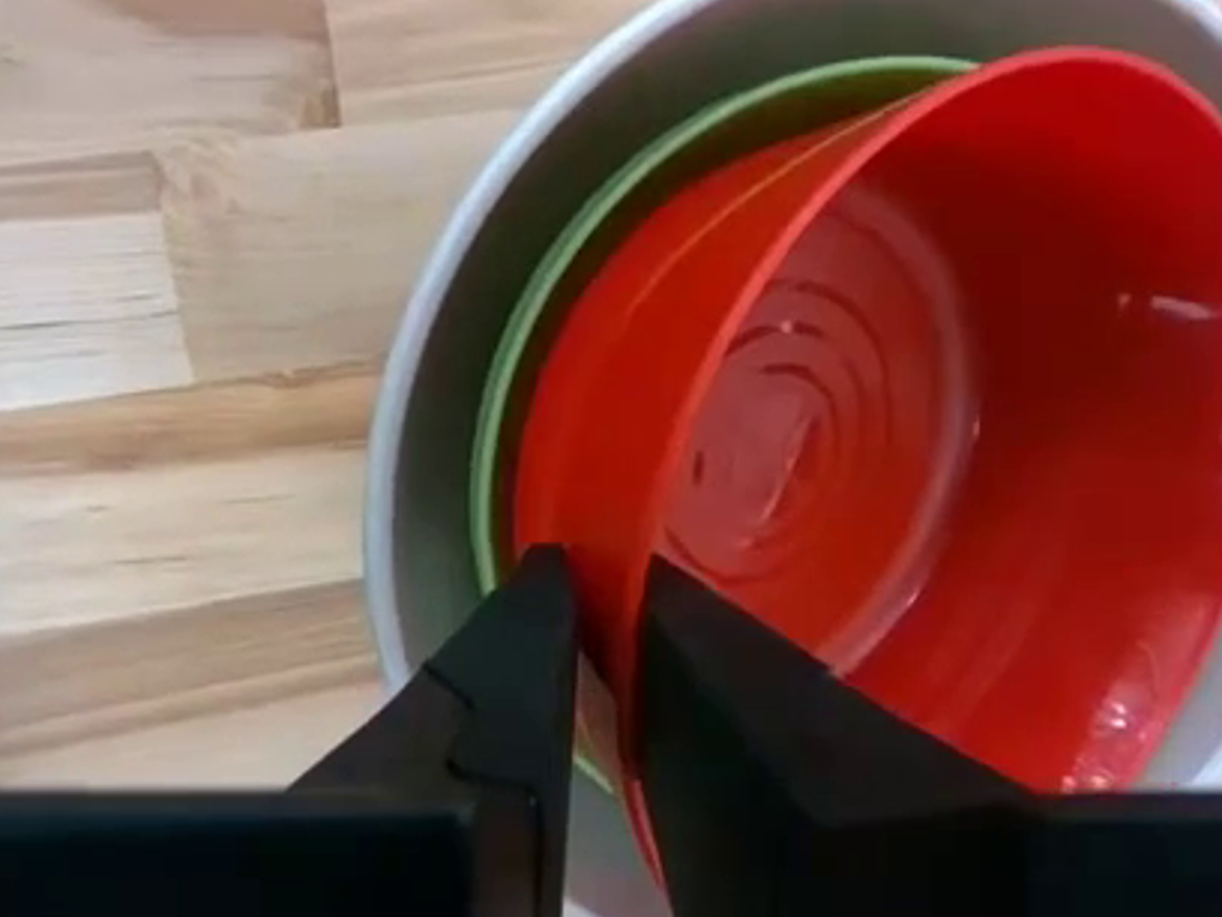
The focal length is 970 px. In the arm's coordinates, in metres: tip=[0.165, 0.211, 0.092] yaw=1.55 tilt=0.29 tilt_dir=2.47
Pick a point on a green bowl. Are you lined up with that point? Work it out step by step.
Green bowl: at (504, 406)
Spot straight below the gripper: (476, 455)
Error right in the image ≈ -0.006 m, after correcting for the viewing angle (in raw pixels, the point is right of the landing spot)
Error up in the image ≈ 0.019 m
Image right, in the arm's axes = (cos(yaw), sin(yaw)) = (cos(1.55), sin(1.55)) = (0.021, 1.000)
Image up, in the arm's axes = (-sin(yaw), cos(yaw)) = (-1.000, 0.021)
Move = error right × image right + error up × image up = -0.006 × (0.021, 1.000) + 0.019 × (-1.000, 0.021) = (-0.019, -0.006) m
Target = tip + move = (0.165, 0.211) + (-0.019, -0.006) = (0.146, 0.205) m
Distance to move = √((-0.019)² + (-0.006)²) = 0.01992 m
Lined up (within 0.02 m)? 0.01992 < 0.02, so yes
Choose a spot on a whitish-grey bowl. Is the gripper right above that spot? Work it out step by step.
Whitish-grey bowl: at (801, 7)
Spot straight below the gripper: (476, 455)
Error right in the image ≈ 0.034 m
Error up in the image ≈ 0.073 m
Image right, in the arm's axes = (cos(yaw), sin(yaw)) = (cos(1.55), sin(1.55)) = (0.021, 1.000)
Image up, in the arm's axes = (-sin(yaw), cos(yaw)) = (-1.000, 0.021)
Move = error right × image right + error up × image up = 0.034 × (0.021, 1.000) + 0.073 × (-1.000, 0.021) = (-0.072, 0.036) m
Target = tip + move = (0.165, 0.211) + (-0.072, 0.036) = (0.093, 0.247) m
Distance to move = √((-0.072)² + 0.036²) = 0.080 m
Lined up (within 0.02 m)? 0.080 ≥ 0.02, so no
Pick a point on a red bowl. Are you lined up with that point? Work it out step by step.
Red bowl: at (950, 412)
Spot straight below the gripper: (476, 455)
Error right in the image ≈ 0.068 m
Error up in the image ≈ 0.015 m
Image right, in the arm's axes = (cos(yaw), sin(yaw)) = (cos(1.55), sin(1.55)) = (0.021, 1.000)
Image up, in the arm's axes = (-sin(yaw), cos(yaw)) = (-1.000, 0.021)
Move = error right × image right + error up × image up = 0.068 × (0.021, 1.000) + 0.015 × (-1.000, 0.021) = (-0.014, 0.068) m
Target = tip + move = (0.165, 0.211) + (-0.014, 0.068) = (0.151, 0.279) m
Distance to move = √((-0.014)² + 0.068²) = 0.069 m
Lined up (within 0.02 m)? 0.069 ≥ 0.02, so no
